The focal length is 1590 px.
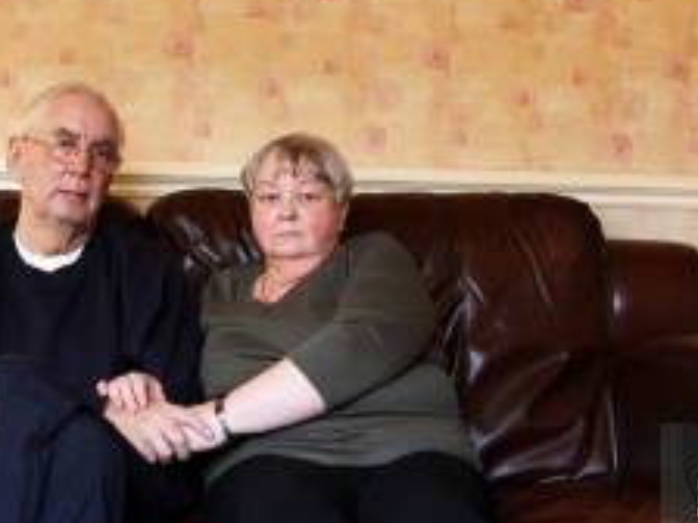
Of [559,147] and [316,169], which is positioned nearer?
[316,169]

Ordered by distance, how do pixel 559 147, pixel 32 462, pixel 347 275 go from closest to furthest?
pixel 32 462, pixel 347 275, pixel 559 147

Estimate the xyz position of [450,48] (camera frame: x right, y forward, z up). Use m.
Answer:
(0.21, 3.31, 0.44)

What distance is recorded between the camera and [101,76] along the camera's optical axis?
127 inches

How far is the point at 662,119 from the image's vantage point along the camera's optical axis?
3359 mm

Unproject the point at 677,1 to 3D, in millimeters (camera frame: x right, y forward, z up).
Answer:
(702, 3364, 557)

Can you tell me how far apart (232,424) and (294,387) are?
0.11 meters

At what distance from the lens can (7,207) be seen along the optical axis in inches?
110

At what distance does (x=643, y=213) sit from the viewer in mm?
3354

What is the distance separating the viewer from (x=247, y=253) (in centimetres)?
280

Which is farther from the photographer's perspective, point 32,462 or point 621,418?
point 621,418

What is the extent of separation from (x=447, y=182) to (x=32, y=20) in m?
0.88

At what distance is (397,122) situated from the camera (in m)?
3.30

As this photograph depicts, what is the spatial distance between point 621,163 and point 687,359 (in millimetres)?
939

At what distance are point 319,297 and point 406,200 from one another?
454mm

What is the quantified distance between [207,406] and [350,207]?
0.63m

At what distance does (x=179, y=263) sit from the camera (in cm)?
263

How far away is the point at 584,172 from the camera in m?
3.32

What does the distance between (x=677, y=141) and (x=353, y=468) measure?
4.49ft

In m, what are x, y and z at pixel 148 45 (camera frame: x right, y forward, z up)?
(-0.40, 3.24, 0.43)

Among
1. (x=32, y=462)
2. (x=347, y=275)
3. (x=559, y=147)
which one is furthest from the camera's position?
(x=559, y=147)

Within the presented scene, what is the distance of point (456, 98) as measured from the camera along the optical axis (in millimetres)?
3307

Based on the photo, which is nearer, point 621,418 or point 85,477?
point 85,477
